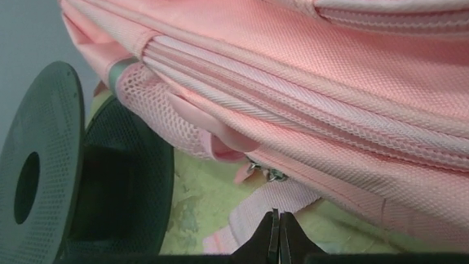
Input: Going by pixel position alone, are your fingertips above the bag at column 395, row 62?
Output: no
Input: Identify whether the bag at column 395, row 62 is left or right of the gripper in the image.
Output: right
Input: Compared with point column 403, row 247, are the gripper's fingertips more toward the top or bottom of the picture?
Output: top
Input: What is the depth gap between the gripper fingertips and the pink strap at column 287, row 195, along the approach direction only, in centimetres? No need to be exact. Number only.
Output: 3
